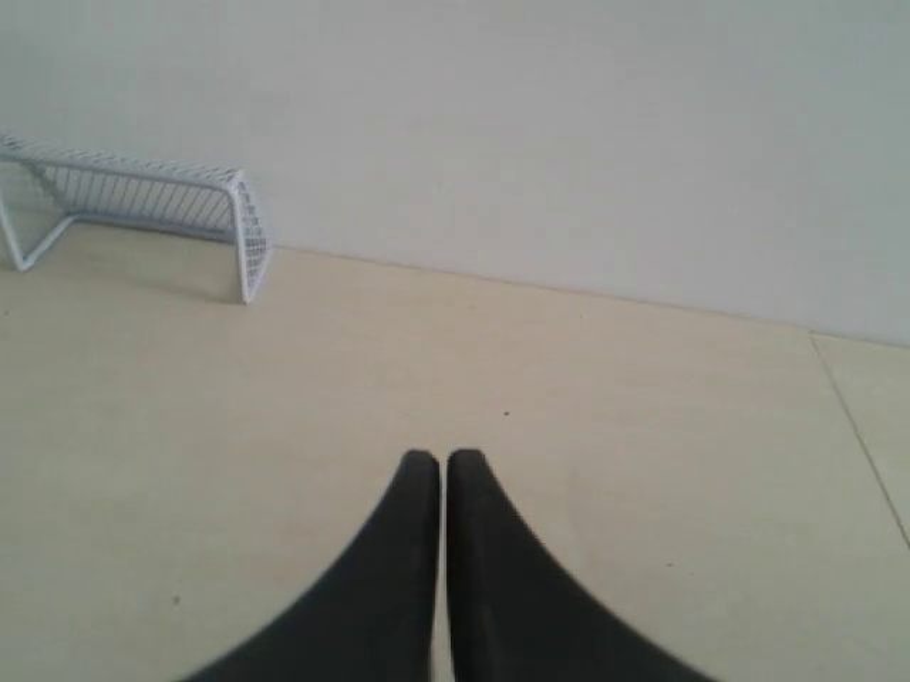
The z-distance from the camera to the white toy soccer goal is 0.628 metres.
